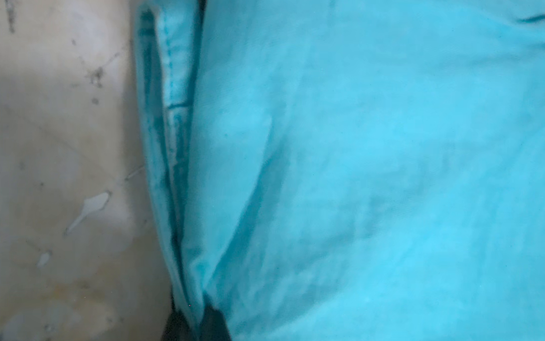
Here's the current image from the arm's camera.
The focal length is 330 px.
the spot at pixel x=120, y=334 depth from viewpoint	9.2 cm.
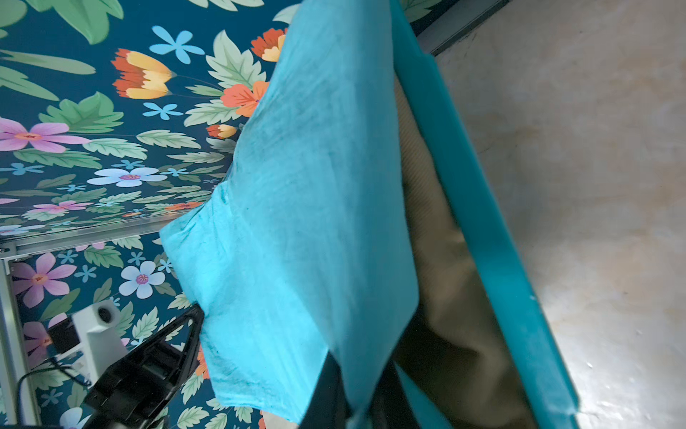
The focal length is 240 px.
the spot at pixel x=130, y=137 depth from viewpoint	26.1 cm.
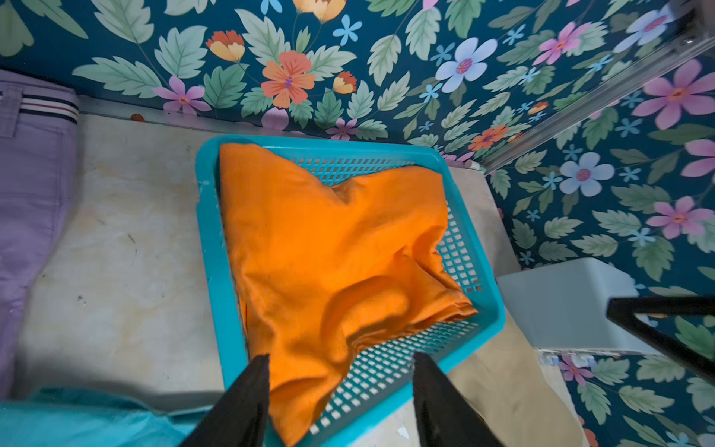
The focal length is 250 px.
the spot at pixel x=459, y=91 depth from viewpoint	43.4 cm.
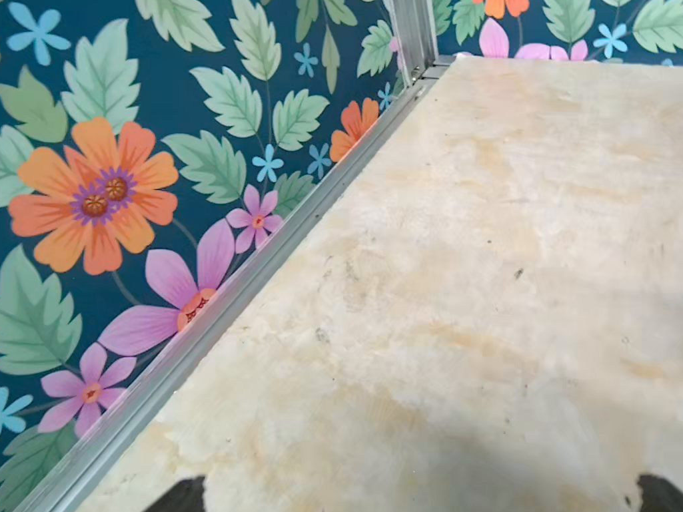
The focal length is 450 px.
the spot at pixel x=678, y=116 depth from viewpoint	31.5 cm.
